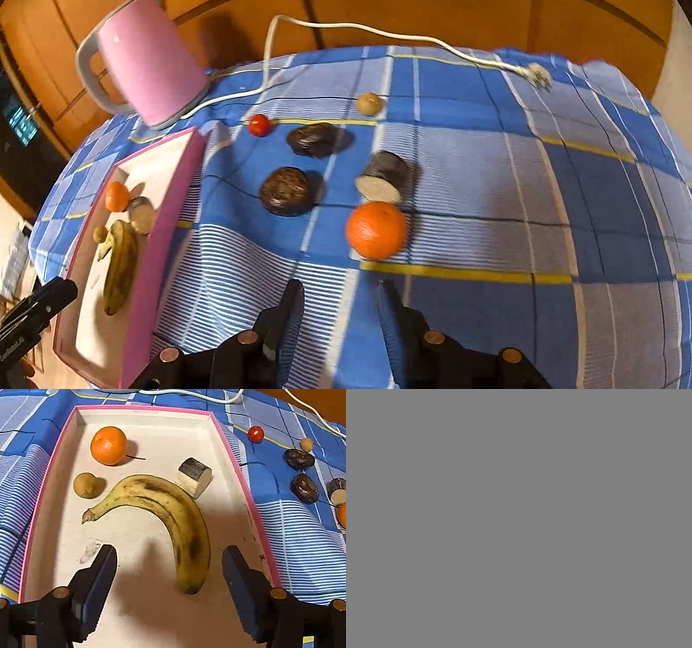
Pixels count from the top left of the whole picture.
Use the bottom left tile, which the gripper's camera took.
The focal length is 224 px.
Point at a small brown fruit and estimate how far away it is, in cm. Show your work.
Pixel: (85, 486)
Opposite edges: (82, 498), (93, 474)
Apparent size = √((93 - 82)² + (498 - 474)²) = 26 px
Physical size ≈ 2.4 cm
Distance = focal length · physical size / apparent size = 224 · 2.4 / 26 = 20.7 cm
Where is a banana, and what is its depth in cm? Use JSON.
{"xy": [170, 506], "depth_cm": 18.4}
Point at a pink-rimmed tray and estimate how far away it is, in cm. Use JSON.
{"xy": [50, 470], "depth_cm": 18.9}
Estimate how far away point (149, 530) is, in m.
0.195
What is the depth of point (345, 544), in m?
0.227
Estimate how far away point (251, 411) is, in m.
0.390
